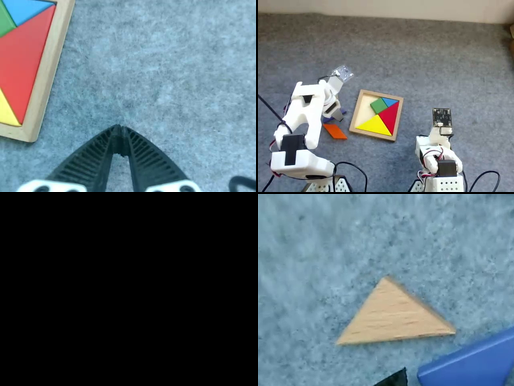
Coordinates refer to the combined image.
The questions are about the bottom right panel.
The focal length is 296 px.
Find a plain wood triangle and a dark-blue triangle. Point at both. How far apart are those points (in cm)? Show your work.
Plain wood triangle: at (392, 314), depth ~ 11.1 cm
Dark-blue triangle: at (474, 379), depth ~ 11.5 cm
Gap across the image ~ 4.0 cm
Depth gap = 11.5 - 11.1 = 0.4 cm
Distance = sqrt(gap across the image**2 + depth gap**2) = sqrt(4.0**2 + 0.4**2) = 4.0 cm
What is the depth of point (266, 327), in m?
0.128
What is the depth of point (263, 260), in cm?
11.9
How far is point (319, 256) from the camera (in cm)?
11.6
